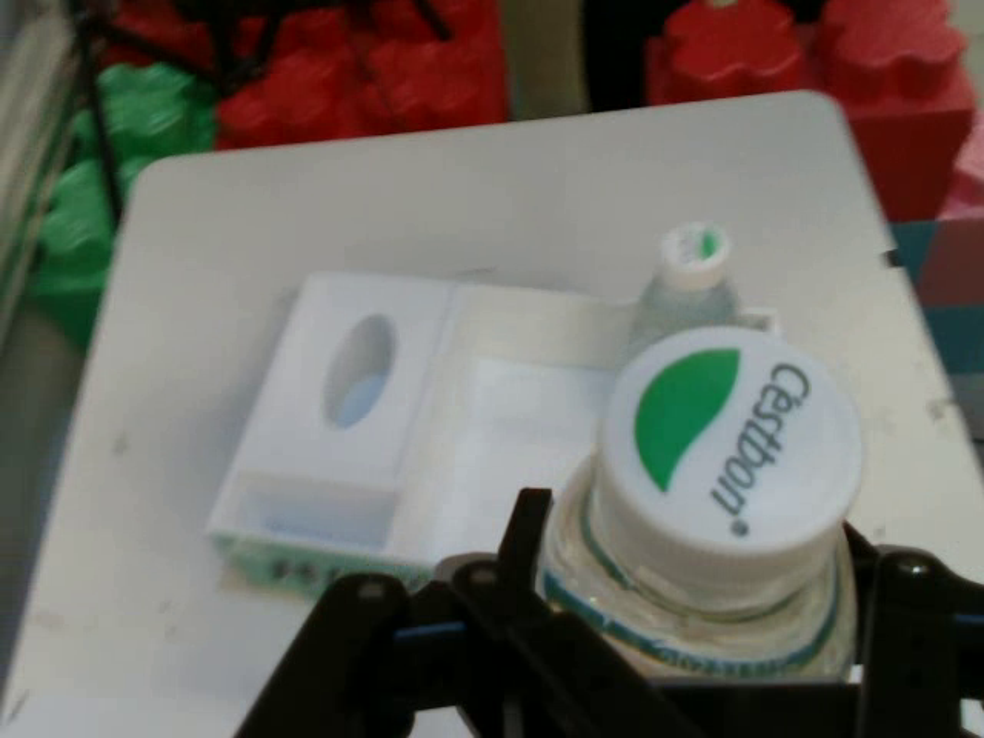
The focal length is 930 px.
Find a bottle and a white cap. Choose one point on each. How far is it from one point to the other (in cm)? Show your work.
Bottle: at (695, 541), depth ~ 11.8 cm
White cap: at (729, 477), depth ~ 12.1 cm
Offset across the image ~ 0.9 cm
Depth offset = 12.1 - 11.8 = 0.3 cm
Total distance = sqrt(offset across the image**2 + depth offset**2) = sqrt(0.9**2 + 0.3**2) = 0.9 cm
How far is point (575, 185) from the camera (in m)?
0.75
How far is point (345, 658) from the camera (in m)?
0.12
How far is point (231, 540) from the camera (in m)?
0.52
